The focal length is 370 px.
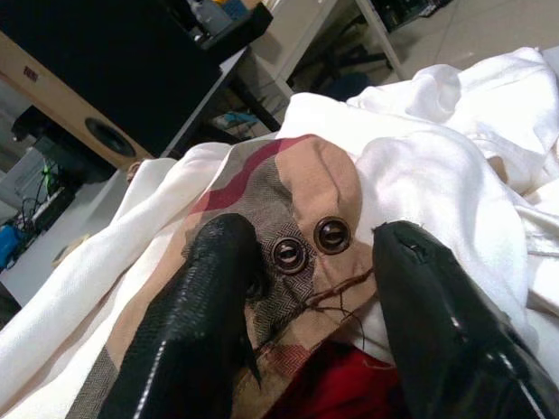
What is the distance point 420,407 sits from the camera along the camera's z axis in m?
0.072

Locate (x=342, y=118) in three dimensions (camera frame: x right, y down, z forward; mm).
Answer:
(41, -59, 237)

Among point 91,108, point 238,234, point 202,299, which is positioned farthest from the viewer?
point 91,108

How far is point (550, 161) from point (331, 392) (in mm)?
154

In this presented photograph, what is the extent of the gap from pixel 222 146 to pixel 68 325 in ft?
0.409

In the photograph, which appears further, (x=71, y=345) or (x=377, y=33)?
(x=377, y=33)

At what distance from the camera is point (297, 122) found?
0.269 metres

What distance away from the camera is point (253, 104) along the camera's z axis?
2.966 feet

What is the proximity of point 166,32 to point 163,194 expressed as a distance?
69.0cm

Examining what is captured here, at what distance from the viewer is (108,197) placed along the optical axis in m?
0.804

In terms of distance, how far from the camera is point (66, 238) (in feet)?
2.728

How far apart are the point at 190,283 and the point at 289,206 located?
56 millimetres

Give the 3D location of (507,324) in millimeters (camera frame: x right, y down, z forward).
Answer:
(39, 20, 63)

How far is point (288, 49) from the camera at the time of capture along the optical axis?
0.918 meters

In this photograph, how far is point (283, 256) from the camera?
4.11 inches

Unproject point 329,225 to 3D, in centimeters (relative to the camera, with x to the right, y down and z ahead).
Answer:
(1.4, 0.5, 10.5)

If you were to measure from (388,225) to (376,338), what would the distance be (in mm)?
29

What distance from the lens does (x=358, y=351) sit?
97 mm

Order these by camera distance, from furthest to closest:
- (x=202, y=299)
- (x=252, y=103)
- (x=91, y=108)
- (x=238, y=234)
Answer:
(x=252, y=103)
(x=91, y=108)
(x=238, y=234)
(x=202, y=299)

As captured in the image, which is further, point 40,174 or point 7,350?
point 40,174

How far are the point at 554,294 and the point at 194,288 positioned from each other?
0.089 m

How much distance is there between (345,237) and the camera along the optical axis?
10.5cm
